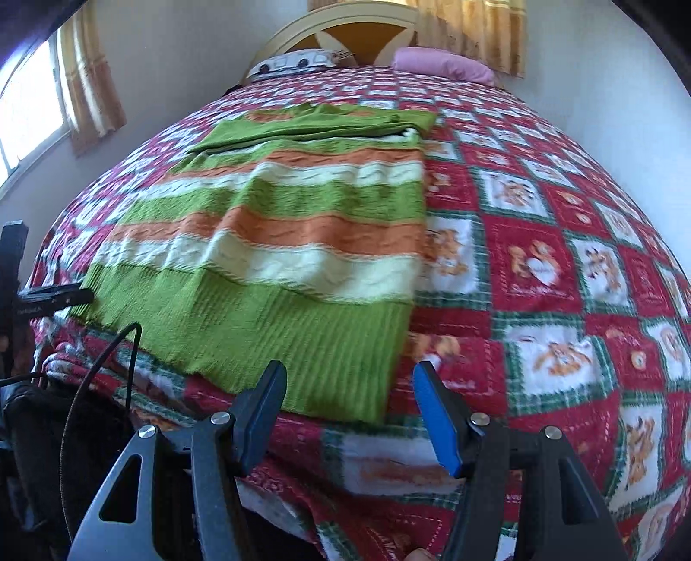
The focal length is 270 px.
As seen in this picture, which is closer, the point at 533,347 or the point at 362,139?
the point at 533,347

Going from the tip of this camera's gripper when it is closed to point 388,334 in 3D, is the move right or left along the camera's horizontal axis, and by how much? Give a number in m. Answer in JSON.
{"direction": "right", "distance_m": 0.022}

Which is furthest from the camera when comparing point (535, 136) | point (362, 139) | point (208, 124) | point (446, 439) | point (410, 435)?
point (208, 124)

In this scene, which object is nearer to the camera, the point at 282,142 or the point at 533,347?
the point at 533,347

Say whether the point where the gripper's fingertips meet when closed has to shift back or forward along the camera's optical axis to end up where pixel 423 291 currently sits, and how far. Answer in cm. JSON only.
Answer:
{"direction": "forward", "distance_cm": 4.0}

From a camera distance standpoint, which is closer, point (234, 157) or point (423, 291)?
point (423, 291)

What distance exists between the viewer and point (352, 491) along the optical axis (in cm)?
11.1

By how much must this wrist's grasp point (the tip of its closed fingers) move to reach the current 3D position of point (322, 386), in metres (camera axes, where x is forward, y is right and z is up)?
(0.003, -0.014, -0.010)

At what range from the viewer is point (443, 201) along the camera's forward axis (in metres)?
0.225

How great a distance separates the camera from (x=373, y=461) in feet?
0.364

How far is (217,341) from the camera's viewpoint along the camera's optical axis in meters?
0.152

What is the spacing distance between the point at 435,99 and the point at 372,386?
0.735 meters

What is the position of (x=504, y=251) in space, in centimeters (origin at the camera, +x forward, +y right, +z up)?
(18.6, 12.6, 3.6)

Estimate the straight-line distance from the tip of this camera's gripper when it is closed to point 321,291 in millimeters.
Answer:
60

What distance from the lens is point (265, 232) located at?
21.2 cm

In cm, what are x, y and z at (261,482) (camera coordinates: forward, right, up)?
(12.2, -5.1, -10.9)

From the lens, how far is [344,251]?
19.0 centimetres

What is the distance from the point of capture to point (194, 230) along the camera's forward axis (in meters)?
0.220

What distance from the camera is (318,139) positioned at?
32.5cm

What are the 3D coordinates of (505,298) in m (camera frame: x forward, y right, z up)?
(0.161, 0.109, -0.001)

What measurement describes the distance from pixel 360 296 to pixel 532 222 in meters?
0.188

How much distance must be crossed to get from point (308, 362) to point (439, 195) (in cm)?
19.2

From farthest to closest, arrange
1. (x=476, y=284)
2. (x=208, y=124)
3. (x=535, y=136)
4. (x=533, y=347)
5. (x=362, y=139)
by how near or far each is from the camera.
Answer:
(x=208, y=124) > (x=535, y=136) > (x=362, y=139) > (x=476, y=284) > (x=533, y=347)

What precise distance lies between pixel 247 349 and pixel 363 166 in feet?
0.688

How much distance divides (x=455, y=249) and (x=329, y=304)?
10.5 cm

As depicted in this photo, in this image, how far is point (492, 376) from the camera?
129 millimetres

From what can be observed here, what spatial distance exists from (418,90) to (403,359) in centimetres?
83.4
